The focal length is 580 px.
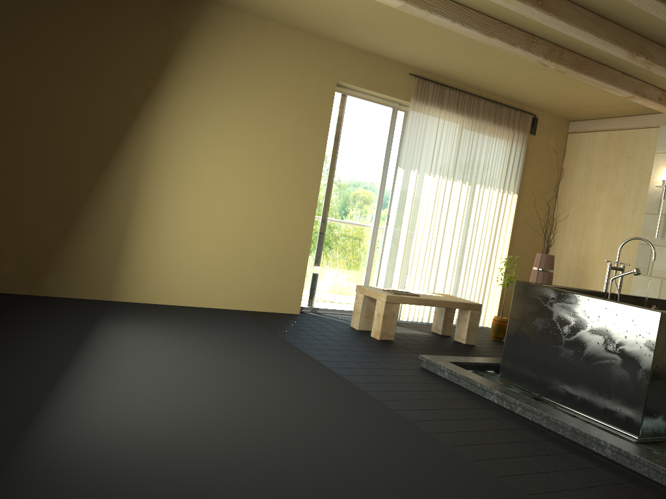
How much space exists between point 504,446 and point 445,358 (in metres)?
1.46

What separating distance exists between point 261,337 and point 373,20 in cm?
275

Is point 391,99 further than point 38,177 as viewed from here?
Yes

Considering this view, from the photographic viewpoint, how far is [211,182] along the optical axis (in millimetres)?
5124

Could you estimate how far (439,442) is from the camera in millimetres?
2720

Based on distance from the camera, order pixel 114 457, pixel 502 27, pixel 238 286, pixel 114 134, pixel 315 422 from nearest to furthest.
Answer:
pixel 114 457 < pixel 315 422 < pixel 502 27 < pixel 114 134 < pixel 238 286

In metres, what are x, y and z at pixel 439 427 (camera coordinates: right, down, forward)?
(0.55, 0.95, 2.94)

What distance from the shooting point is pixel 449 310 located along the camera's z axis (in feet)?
19.0

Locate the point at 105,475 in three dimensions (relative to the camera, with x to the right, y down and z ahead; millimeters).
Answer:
(-750, 777, 1903)

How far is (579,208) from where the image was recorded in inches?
271

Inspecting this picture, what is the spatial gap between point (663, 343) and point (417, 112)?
11.7ft

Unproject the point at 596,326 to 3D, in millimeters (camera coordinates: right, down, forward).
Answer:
(1580, 516, 3464)

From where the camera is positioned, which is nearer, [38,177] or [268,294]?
[38,177]

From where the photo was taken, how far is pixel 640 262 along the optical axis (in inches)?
228

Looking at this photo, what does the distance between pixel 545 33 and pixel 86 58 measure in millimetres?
3601

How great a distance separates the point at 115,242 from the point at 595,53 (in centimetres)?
426

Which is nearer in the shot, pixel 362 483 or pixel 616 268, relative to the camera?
pixel 362 483

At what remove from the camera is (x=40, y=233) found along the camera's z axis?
4525mm

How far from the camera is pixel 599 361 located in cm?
341

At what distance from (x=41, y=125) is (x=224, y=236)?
1.71 m

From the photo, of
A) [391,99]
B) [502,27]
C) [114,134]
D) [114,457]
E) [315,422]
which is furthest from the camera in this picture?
[391,99]

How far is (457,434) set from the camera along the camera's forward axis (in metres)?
2.88

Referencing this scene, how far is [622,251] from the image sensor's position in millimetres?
6337
